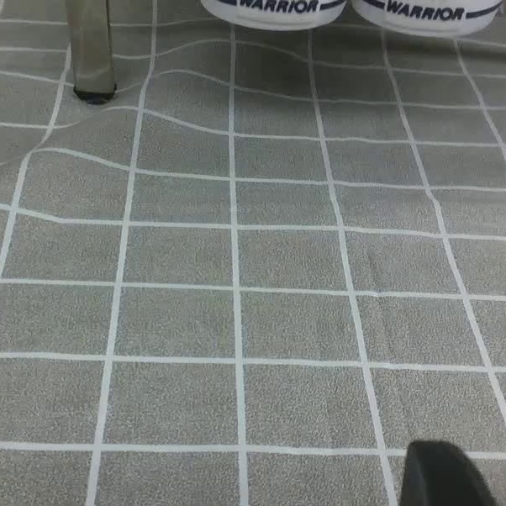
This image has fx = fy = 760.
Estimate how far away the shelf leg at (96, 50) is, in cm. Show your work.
Real size ≈ 2.1 cm
Opposite edges: (71, 53), (113, 49)
Apparent size = √((113 - 71)² + (53 - 49)²) = 42 px
Distance from the camera = focal length × real size / apparent size = 760 × 2.1 / 42 = 38.0 cm
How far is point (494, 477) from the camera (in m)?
0.26
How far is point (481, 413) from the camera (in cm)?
27.5
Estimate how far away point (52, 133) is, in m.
0.38
